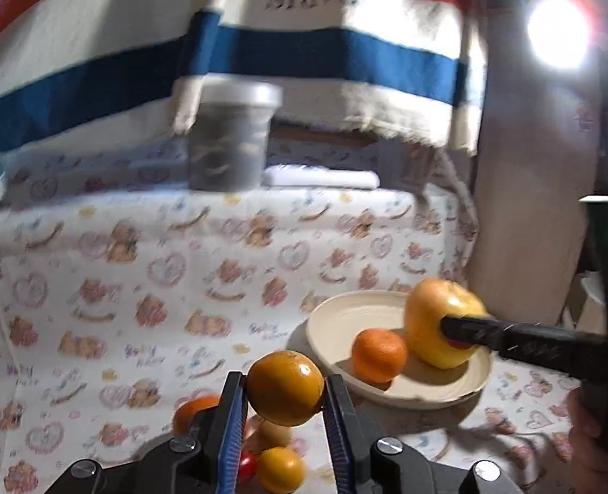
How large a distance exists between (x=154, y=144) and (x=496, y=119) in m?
0.499

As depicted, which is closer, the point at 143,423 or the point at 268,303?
the point at 143,423

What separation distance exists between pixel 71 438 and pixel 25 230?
17.4cm

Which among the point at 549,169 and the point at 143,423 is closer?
the point at 143,423

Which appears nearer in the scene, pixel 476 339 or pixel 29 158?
pixel 476 339

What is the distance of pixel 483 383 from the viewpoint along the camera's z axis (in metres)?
0.242

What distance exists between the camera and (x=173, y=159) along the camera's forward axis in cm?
37.5

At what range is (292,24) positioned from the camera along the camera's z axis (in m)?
0.335

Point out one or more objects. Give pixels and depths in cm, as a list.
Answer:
- orange (285, 388): 10.2 cm

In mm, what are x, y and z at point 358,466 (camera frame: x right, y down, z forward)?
(14, 52, 67)

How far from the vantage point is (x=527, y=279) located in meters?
0.412

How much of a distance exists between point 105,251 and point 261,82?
0.857 feet

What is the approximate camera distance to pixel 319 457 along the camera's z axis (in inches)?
7.68

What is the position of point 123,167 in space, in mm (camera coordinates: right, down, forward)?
(-206, -100, 337)

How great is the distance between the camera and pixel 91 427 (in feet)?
0.613

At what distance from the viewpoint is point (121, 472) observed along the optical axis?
60 mm

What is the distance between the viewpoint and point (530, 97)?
0.375 meters

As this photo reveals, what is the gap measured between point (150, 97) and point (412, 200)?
34.2cm
